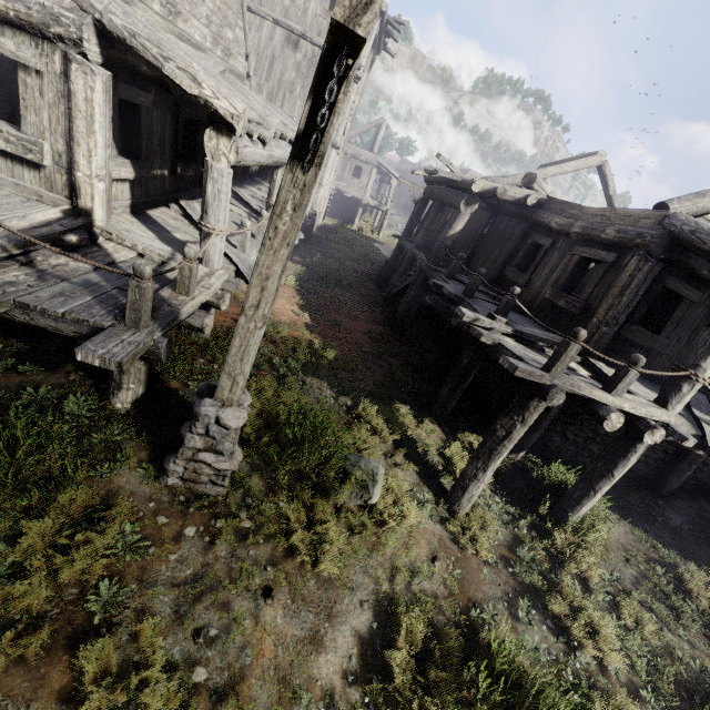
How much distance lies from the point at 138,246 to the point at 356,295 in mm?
9118

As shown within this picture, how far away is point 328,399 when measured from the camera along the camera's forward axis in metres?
6.98

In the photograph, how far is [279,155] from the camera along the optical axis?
8336 mm

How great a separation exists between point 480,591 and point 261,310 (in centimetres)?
521

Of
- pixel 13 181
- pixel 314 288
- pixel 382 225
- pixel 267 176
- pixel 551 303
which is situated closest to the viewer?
pixel 13 181

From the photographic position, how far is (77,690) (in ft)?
9.06

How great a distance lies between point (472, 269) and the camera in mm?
13453

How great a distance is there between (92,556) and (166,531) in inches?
25.3

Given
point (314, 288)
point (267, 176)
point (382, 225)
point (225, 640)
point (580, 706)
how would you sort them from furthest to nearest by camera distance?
point (382, 225)
point (267, 176)
point (314, 288)
point (580, 706)
point (225, 640)

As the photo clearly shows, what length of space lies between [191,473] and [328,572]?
7.01 ft

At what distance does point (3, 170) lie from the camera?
562 cm

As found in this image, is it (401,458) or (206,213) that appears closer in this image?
(206,213)

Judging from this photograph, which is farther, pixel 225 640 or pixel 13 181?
pixel 13 181

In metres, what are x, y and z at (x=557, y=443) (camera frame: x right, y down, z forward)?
(5.11, 2.23, 8.97)

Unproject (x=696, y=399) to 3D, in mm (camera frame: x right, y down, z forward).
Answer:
(7297, 961, 7594)

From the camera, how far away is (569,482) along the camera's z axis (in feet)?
25.0

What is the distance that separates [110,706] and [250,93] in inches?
438

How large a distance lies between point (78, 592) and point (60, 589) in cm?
15

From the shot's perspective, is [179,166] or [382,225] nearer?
[179,166]

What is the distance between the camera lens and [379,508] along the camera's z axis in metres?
5.60

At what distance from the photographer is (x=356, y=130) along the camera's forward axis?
30.6 metres

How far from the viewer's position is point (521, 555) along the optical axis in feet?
20.1

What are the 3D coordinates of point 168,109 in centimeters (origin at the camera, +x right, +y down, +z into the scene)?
(-393, -517, 747)
